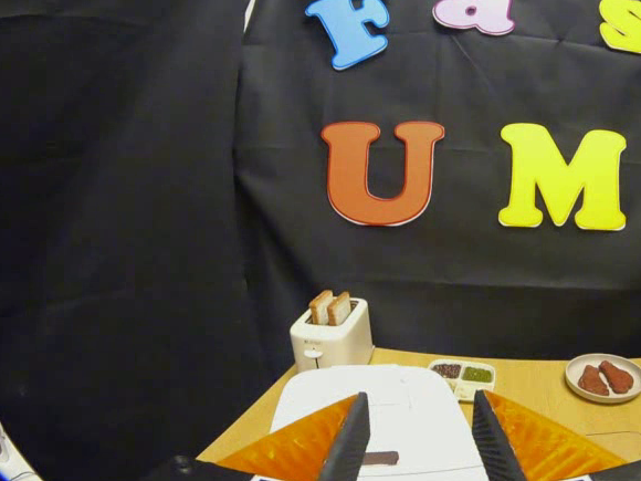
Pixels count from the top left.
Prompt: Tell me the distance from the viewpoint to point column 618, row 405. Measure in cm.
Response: That's 41.9 cm.

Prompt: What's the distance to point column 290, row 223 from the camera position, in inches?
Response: 37.1 in or so.

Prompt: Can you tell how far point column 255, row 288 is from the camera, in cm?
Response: Close to 100.5 cm.

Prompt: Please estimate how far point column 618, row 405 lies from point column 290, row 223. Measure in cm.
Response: My estimate is 91.0 cm.

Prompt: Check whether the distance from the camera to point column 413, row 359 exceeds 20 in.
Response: Yes

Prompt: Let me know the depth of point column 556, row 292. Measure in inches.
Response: The depth is 28.1 in.

